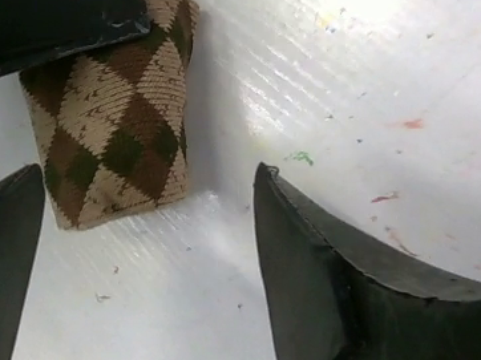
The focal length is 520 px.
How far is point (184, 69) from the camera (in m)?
0.19
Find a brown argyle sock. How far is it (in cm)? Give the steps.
Location: (108, 104)
Edges: (25, 87), (185, 97)
Span in pixels = √((185 − 25)² + (97 − 87)²) = 160 px
Actual span ≈ 5.7 cm
Distance = focal length × actual span / span in pixels = 520 × 5.7 / 160 = 18.5 cm
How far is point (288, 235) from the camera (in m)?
0.10
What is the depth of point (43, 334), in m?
0.24
